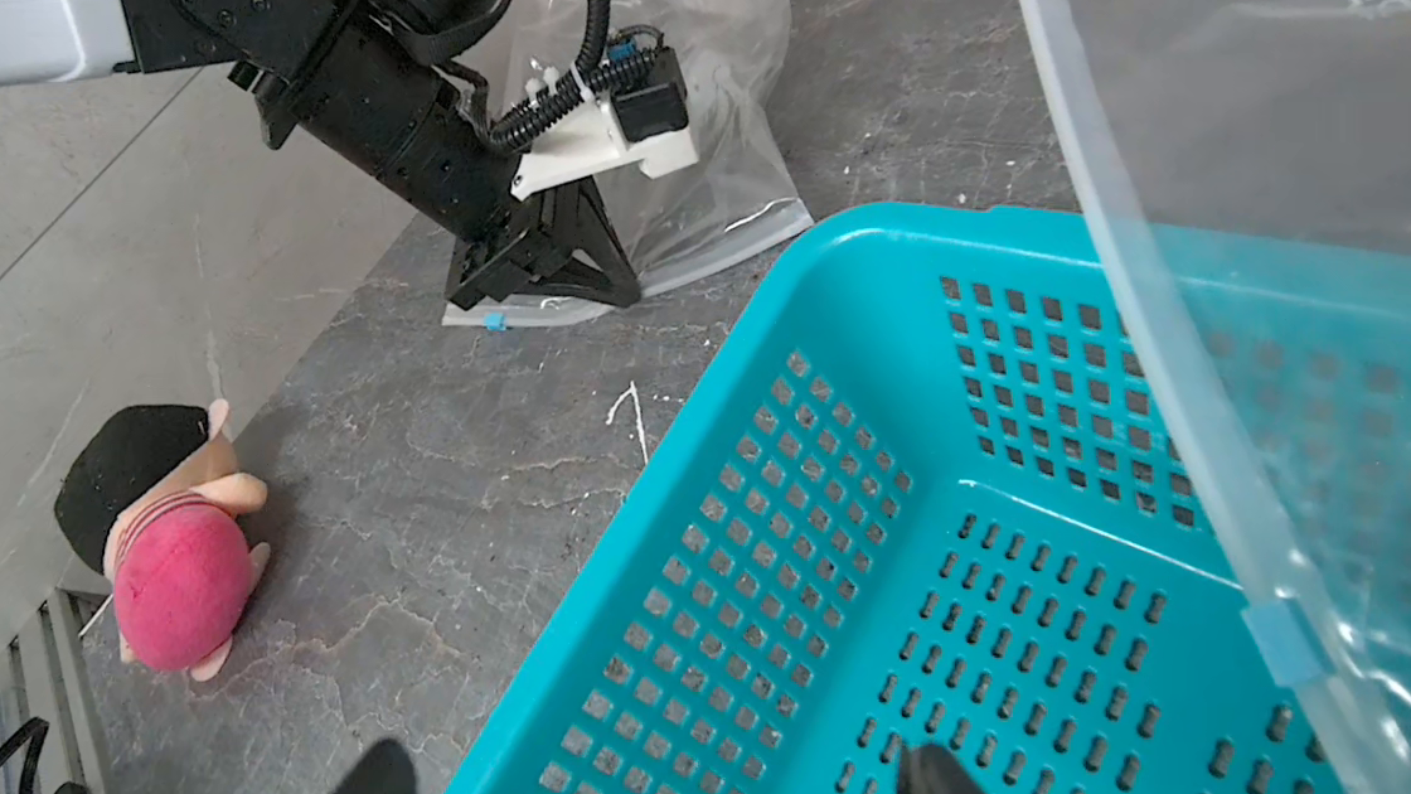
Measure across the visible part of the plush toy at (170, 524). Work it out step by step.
Actual size ≈ 17.1 cm
Edges: (119, 413), (229, 651)
Size in the image = √((229 - 119)² + (651 - 413)²) = 262 px
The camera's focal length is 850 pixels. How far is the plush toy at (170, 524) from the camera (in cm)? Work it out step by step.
Depth = focal length × actual size / size in the image = 850 × 17.1 / 262 = 55.5 cm
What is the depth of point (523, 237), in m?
0.398
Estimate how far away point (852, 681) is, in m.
0.297
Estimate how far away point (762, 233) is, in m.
0.460
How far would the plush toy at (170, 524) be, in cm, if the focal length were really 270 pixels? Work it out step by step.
Depth = focal length × actual size / size in the image = 270 × 17.1 / 262 = 17.6 cm
